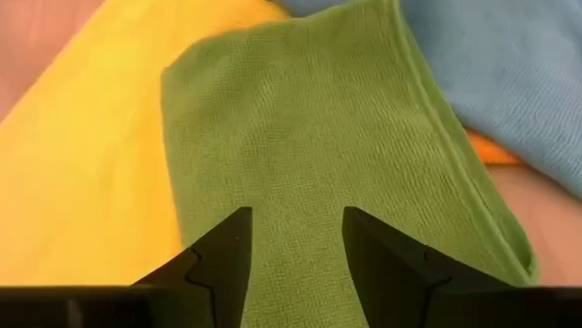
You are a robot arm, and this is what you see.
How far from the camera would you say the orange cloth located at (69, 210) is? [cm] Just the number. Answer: 19.7
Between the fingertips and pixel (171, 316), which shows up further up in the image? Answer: the fingertips
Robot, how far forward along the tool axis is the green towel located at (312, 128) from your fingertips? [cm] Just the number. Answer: 7.3
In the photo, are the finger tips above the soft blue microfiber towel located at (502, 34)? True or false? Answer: false
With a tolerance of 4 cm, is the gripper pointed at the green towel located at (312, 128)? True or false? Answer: true
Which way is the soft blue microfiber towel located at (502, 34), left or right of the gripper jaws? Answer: right
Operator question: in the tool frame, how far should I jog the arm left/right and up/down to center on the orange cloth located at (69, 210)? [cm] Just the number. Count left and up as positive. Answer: 13.8, -4.0
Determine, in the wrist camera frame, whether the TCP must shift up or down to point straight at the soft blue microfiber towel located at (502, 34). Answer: up
